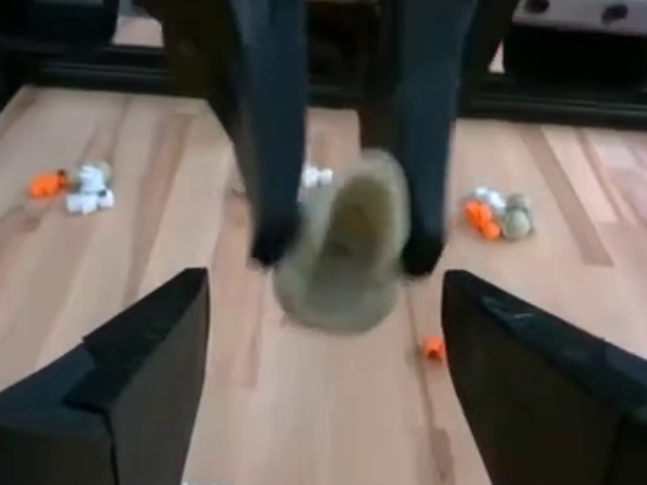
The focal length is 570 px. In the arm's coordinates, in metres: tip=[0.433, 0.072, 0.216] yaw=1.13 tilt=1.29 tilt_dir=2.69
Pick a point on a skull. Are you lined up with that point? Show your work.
Skull: at (344, 258)
Where the gripper would land if lowered straight down: (337, 301)
Gap right in the picture ≈ -0.003 m
Gap up in the picture ≈ -0.013 m (measured in the arm's xy plane; from this camera angle, the point appears above the landing spot)
Picture right, in the arm's axes = (cos(yaw), sin(yaw)) = (cos(1.13), sin(1.13)) = (0.427, 0.904)
Picture up, in the arm's axes = (-sin(yaw), cos(yaw)) = (-0.904, 0.427)
Move = gap right × picture right + gap up × picture up = -0.003 × (0.427, 0.904) + (-0.013) × (-0.904, 0.427) = (0.010, -0.008) m
Goal = tip + move = (0.433, 0.072) + (0.010, -0.008) = (0.443, 0.064) m
Distance to move = √(0.010² + (-0.008)²) = 0.013 m
Lined up (within 0.02 m)? 0.013 < 0.02, so yes
